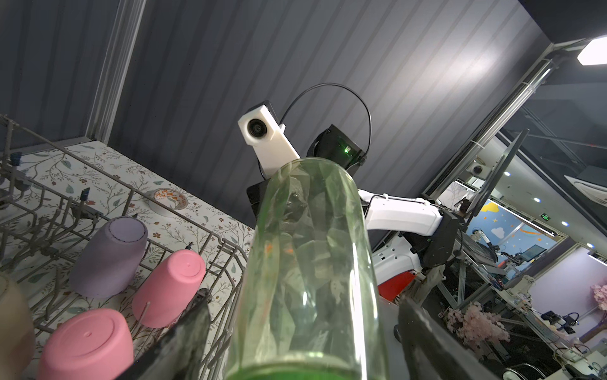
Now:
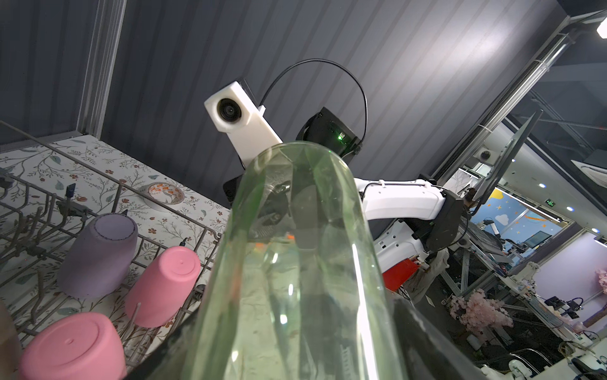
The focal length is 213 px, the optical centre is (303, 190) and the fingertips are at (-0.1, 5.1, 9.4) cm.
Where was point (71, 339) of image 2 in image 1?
[89, 332]
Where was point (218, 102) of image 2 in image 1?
[248, 122]
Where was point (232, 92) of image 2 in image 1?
[261, 113]
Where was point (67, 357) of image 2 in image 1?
[86, 348]
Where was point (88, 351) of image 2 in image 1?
[105, 344]
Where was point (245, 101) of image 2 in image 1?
[270, 120]
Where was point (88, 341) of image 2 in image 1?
[105, 335]
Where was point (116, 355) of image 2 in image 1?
[128, 349]
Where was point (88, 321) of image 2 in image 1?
[105, 316]
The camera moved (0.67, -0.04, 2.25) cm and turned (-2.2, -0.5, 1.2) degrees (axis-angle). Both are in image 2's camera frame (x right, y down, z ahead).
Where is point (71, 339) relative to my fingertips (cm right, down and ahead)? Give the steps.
Match in image 1: (89, 332)
Lens distortion: small
Corrected for the turn = (89, 332) rotated by (2.2, 0.5, -1.2) degrees = (101, 324)
Parallax in x = 101 - 71 = 30 px
Pixels from centre = 101 - 303 = -202 px
Depth = (focal length · move right - pixels from centre · move ahead) / parallax = (213 · 0.67 - (-202) · 2.25) / 30 = (142.71 - (-454.5)) / 30 = 597.21 / 30 = 19.9 cm
Right of the camera ≈ -21.8 cm
Down from the camera ≈ 13.1 cm
Offset = (right, down, depth) - fingertips = (-21.8, 13.1, 19.9) - (-0.1, 5.1, 9.4) = (-21.7, 8.0, 10.5) cm
Would closing now pinch that exact spot? no
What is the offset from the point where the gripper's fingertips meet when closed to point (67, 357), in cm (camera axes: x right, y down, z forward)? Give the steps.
Match in image 1: (86, 348)
Lens distortion: small
Corrected for the turn = (86, 348) rotated by (2.2, 0.5, -1.2) degrees = (99, 339)
Parallax in x = 99 - 67 = 32 px
Pixels from centre = 99 - 303 = -204 px
Depth = (focal length · move right - pixels from centre · move ahead) / parallax = (213 · 0.67 - (-204) · 2.25) / 32 = (142.71 - (-459)) / 32 = 601.71 / 32 = 18.8 cm
Right of the camera ≈ -20.9 cm
Down from the camera ≈ 13.8 cm
Offset = (right, down, depth) - fingertips = (-20.9, 13.8, 18.8) - (-0.1, 5.1, 9.4) = (-20.8, 8.7, 9.4) cm
Would closing now pinch that exact spot? no
